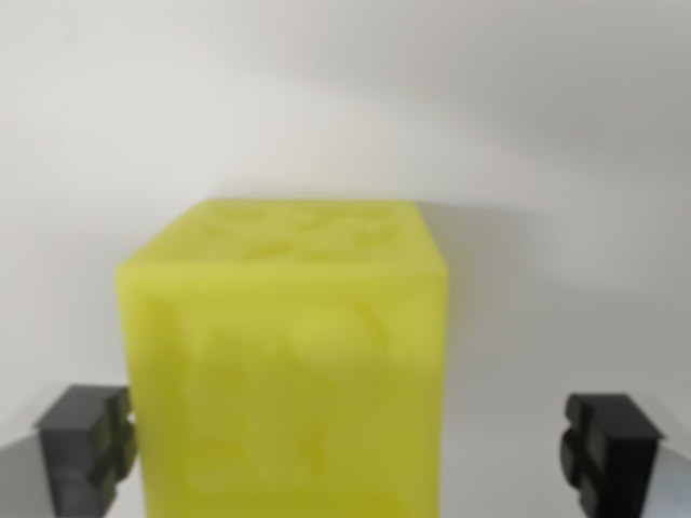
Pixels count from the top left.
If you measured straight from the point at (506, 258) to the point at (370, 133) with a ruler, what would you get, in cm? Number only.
4.8

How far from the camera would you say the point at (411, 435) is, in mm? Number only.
98

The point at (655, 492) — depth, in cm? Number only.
8.9

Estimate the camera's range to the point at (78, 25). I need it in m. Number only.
0.128

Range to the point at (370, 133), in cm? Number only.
13.3

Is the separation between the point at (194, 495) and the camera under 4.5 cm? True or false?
false

